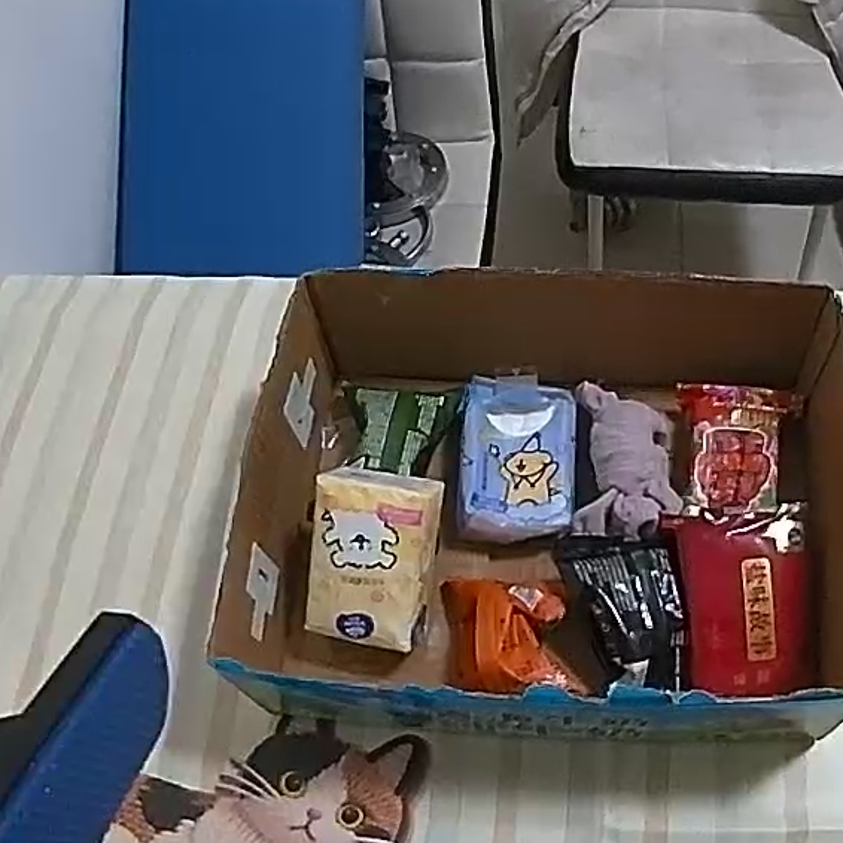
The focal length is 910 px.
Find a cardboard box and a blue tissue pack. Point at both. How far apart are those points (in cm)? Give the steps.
Cardboard box: pixel (350, 328), depth ~ 58.4 cm
Blue tissue pack: pixel (516, 469), depth ~ 55.7 cm
Gap across the image ~ 14.0 cm
Depth gap = 58.4 - 55.7 = 2.7 cm
Distance = sqrt(gap across the image**2 + depth gap**2) = sqrt(14.0**2 + 2.7**2) = 14.3 cm
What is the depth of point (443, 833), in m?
0.45
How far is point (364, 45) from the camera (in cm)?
103.3
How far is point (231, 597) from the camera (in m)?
0.44
